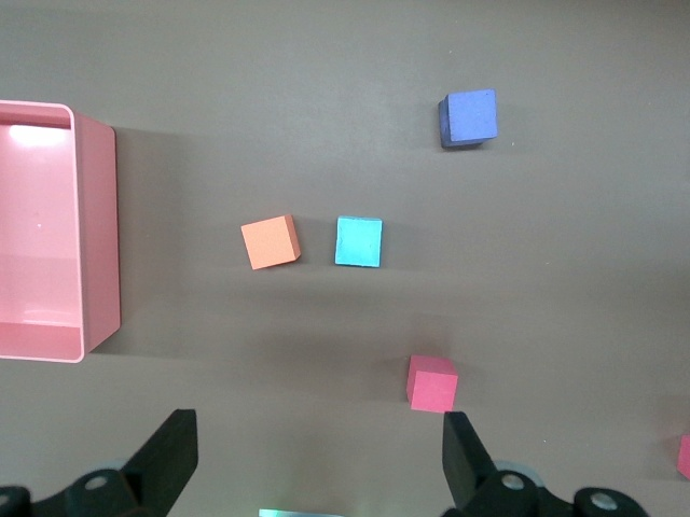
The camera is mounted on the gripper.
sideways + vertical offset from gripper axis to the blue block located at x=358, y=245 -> Right: 2.3 centimeters, then up: 5.2 centimeters.
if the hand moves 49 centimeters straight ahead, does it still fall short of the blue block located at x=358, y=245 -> No.
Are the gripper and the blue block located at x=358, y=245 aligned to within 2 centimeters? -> No.
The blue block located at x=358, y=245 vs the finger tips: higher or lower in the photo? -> Higher.
